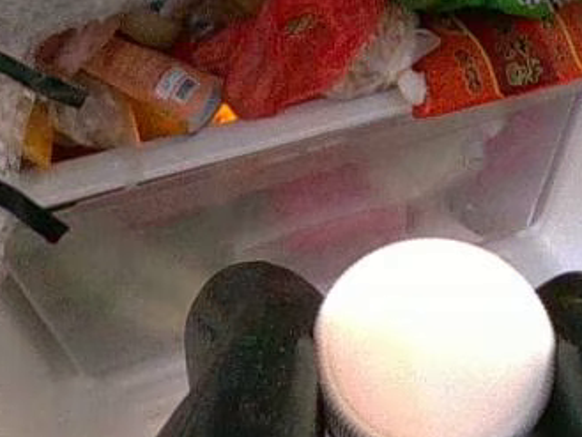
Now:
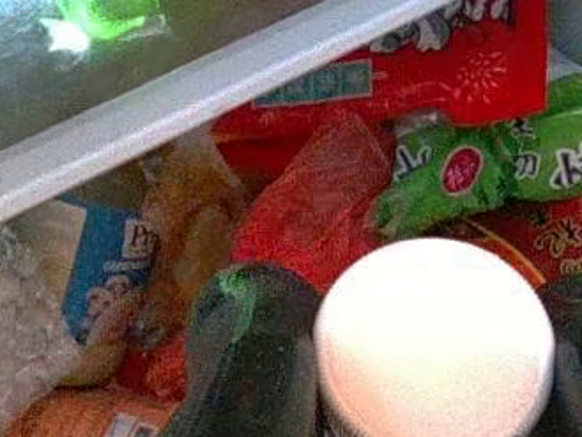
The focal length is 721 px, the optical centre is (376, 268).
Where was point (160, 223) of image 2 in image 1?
out of view
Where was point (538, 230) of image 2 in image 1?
[500, 38]
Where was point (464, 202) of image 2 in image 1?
out of view
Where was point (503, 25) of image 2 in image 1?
out of view
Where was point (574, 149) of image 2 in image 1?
out of view
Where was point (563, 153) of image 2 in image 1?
out of view
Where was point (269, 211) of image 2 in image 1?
out of view
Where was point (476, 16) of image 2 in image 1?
out of view
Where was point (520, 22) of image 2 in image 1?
out of view
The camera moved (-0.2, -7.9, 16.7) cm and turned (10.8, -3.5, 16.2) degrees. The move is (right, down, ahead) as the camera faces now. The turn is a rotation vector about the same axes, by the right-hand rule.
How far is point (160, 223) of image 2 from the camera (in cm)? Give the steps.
Same point in image 1: out of view, so can't triangulate
Depth by eye ≈ 39.7 cm
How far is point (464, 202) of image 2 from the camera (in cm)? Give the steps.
Same point in image 1: out of view, so can't triangulate
Depth by eye ≈ 37.7 cm
